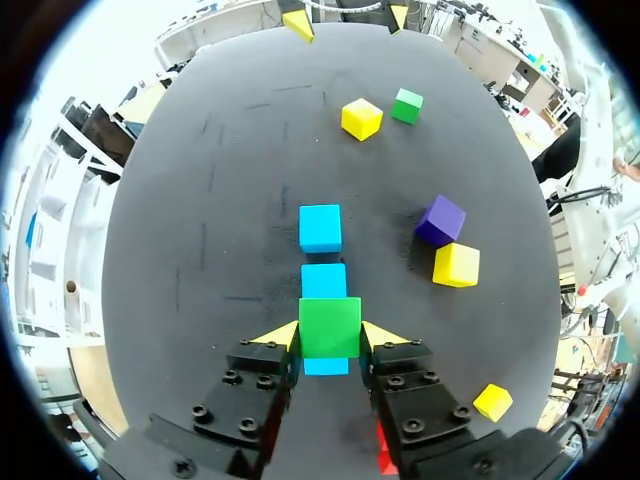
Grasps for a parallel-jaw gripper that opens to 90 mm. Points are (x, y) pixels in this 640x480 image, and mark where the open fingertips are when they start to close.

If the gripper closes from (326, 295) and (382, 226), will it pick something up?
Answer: No

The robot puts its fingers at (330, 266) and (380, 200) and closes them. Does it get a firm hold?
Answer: No

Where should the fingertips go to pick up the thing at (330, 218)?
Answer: [[289, 235], [352, 233]]

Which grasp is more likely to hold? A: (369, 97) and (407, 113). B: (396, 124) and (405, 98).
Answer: B

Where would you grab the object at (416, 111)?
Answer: [[385, 103], [424, 119]]

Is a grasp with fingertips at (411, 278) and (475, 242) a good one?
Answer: Yes

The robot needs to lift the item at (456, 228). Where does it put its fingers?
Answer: [[423, 254], [460, 239]]

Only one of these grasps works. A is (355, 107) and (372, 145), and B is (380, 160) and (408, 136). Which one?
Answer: A

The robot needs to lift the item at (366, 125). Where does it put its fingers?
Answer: [[332, 139], [385, 113]]

